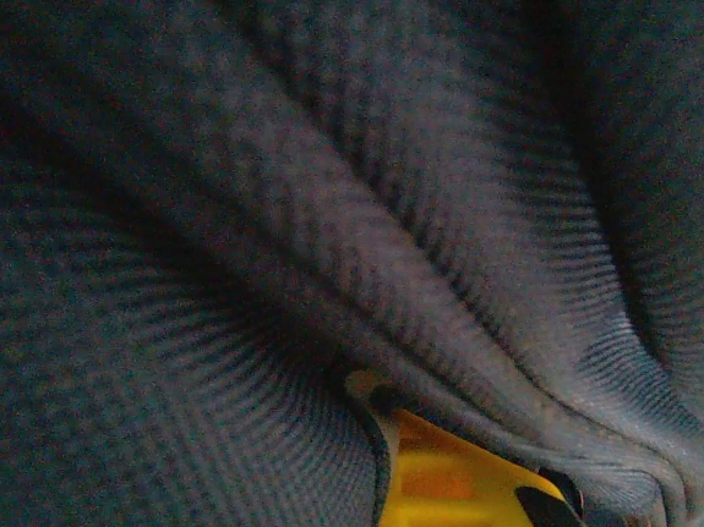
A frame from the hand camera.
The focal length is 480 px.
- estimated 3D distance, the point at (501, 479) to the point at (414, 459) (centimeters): 1.3
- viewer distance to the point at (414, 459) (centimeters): 7.2
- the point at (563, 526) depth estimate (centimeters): 5.6
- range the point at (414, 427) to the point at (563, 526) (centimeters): 2.9
